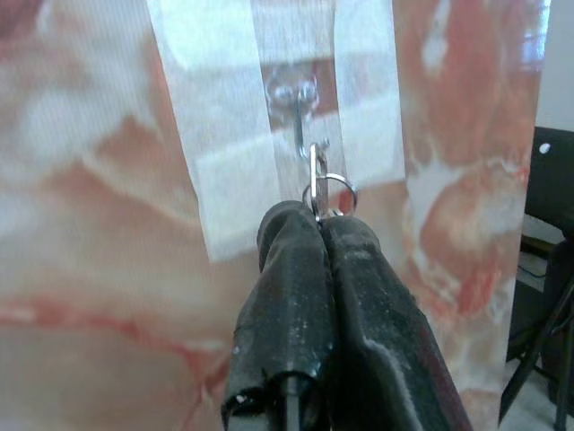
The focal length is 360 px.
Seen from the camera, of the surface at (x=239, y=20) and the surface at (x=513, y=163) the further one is the surface at (x=513, y=163).
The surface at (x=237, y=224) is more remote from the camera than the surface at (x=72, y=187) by three centimetres.
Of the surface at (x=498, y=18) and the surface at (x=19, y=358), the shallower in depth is the surface at (x=19, y=358).
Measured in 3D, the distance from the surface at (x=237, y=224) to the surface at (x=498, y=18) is seventeen centimetres.
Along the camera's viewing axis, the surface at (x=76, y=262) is eleven centimetres out.
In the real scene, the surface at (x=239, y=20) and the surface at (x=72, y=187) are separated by seven centimetres, point to point.
